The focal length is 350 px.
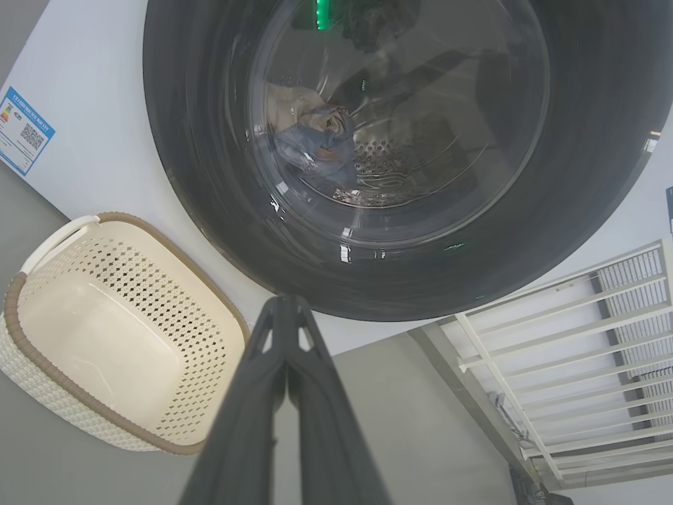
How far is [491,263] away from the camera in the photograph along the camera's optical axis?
1.285 feet

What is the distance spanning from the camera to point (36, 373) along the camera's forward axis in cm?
27.2

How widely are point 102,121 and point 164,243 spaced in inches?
6.38

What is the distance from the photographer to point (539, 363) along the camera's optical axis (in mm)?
1497

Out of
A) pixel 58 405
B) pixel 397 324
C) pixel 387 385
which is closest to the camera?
pixel 58 405

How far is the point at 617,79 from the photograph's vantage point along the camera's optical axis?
10.91 inches

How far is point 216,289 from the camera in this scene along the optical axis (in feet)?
1.563

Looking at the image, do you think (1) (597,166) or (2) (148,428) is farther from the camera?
(2) (148,428)

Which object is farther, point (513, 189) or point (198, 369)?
point (198, 369)

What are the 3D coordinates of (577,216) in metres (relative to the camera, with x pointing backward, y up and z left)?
(-0.350, 0.035, -0.231)

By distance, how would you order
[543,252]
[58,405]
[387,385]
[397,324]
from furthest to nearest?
[387,385] > [397,324] > [543,252] > [58,405]

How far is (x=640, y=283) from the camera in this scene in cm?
125.9

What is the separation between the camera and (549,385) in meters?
1.542

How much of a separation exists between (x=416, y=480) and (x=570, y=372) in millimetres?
896

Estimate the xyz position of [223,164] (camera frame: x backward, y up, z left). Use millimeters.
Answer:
(-346, 92, 119)

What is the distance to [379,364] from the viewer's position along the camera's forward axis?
3.707 feet

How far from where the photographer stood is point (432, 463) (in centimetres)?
114.2

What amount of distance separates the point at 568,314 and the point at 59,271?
1574 mm

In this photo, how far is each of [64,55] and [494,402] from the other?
185.9 centimetres

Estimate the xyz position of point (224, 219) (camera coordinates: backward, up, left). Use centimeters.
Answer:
(-36.9, 3.6, 12.5)

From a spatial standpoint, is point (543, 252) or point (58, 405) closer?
point (58, 405)

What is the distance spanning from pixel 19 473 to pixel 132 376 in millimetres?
166

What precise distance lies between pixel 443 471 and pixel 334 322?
0.985m
